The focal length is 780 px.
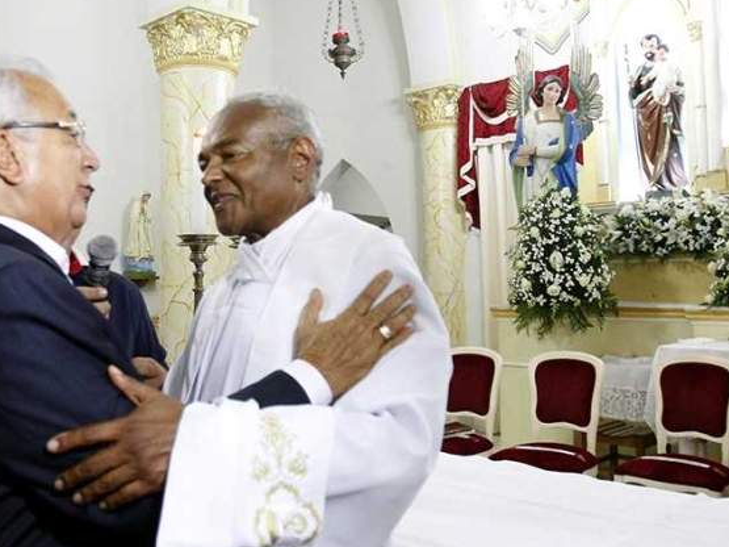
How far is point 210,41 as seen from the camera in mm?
6470

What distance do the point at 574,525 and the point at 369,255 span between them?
111 cm

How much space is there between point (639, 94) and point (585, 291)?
89.1 inches

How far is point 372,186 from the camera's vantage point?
10718mm

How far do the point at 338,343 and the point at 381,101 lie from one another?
9417mm

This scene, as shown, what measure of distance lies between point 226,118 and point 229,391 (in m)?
0.63

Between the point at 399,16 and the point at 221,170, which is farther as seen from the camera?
the point at 399,16

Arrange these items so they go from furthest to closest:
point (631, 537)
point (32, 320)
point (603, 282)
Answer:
point (603, 282)
point (631, 537)
point (32, 320)

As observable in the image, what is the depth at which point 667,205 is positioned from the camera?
6854 millimetres

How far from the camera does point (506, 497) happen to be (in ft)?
8.04

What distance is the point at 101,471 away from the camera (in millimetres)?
1075

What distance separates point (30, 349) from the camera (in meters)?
1.08

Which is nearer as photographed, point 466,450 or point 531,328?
point 466,450

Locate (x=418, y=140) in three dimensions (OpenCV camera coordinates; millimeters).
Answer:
(704, -1750, 10126)

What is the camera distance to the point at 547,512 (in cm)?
231

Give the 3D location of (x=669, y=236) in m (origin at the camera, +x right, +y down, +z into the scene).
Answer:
(2.66, -0.33, 6.83)

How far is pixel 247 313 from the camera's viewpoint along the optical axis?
5.57ft

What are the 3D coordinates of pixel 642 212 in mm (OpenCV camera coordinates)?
(2490, -550, 6982)

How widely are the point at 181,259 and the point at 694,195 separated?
4549 millimetres

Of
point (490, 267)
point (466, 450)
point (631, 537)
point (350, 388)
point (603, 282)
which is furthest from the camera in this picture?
point (490, 267)

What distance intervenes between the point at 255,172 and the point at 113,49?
8828 millimetres

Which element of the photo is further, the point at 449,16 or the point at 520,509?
the point at 449,16

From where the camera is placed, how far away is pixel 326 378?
1330 mm
